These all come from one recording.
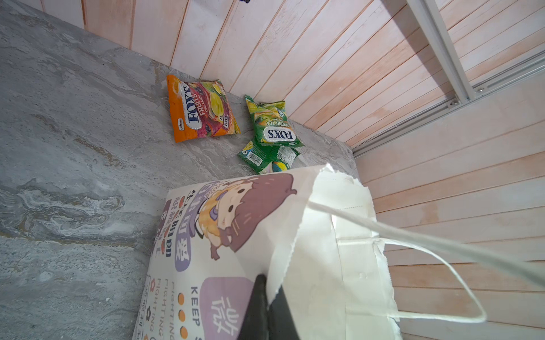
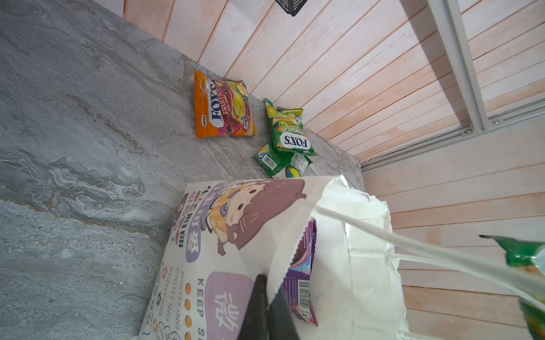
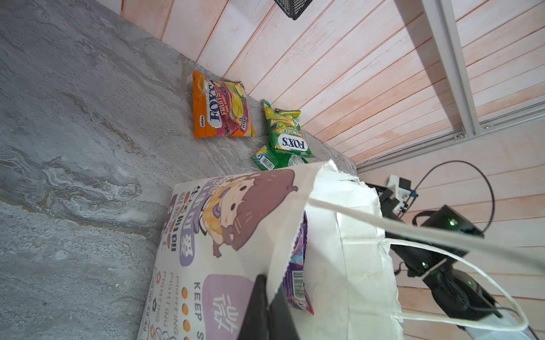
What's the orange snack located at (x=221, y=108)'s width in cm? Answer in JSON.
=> {"estimate_cm": 12.1}
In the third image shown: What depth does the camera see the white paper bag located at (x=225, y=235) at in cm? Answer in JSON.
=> {"estimate_cm": 12.3}
